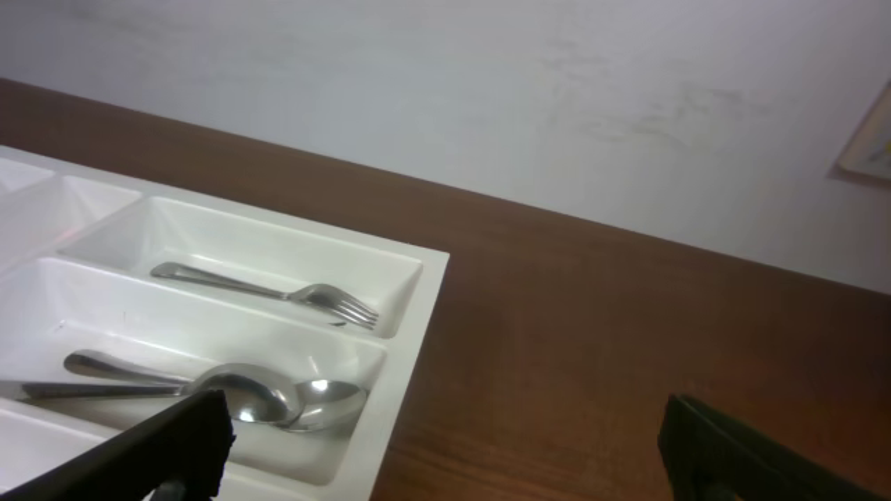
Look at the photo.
The left-right offset of the spoon at [332, 398] with respect to the end effector is 2.8 inches to the left.
The fork lies to the gripper's left.
The approach-axis offset between the TCP and the spoon at [332, 398] is 5.9 inches.
